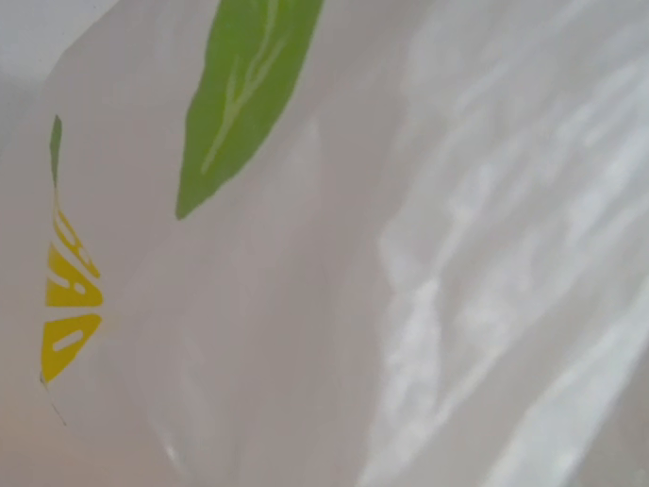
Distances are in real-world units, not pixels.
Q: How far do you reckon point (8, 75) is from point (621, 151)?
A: 0.383 metres.
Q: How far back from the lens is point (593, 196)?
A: 0.053 metres.
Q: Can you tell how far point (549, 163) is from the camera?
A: 0.053 metres.
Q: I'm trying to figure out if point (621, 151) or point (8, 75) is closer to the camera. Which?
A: Point (621, 151).
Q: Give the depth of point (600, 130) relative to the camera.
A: 0.053 metres.
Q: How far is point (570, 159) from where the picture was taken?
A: 0.053 metres.
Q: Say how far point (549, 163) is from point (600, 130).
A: 0.004 metres.
